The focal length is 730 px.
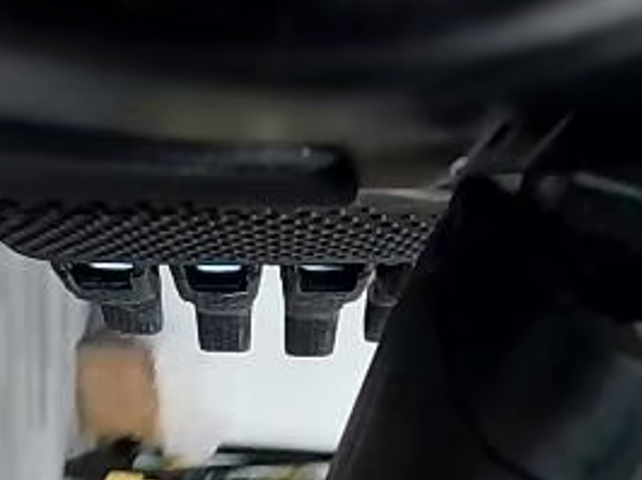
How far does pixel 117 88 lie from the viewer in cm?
5.7

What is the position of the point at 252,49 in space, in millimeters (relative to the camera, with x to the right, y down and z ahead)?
(-5, -13, 55)

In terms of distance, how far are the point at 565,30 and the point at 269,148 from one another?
23mm

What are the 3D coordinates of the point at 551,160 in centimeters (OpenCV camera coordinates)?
(1.8, -0.6, 6.3)

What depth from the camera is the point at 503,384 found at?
0.06 metres

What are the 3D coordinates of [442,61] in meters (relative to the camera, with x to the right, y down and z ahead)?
(0.008, -0.012, 0.055)

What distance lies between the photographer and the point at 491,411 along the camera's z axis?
0.201 feet

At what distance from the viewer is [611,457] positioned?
0.06 m

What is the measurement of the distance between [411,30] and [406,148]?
0.01m

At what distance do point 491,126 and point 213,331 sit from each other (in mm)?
115

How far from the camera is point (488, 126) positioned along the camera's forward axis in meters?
0.06

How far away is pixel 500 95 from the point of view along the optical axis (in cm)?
5.8

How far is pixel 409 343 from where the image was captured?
6.7 cm

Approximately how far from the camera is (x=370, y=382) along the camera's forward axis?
72mm

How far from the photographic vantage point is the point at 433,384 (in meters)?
0.07
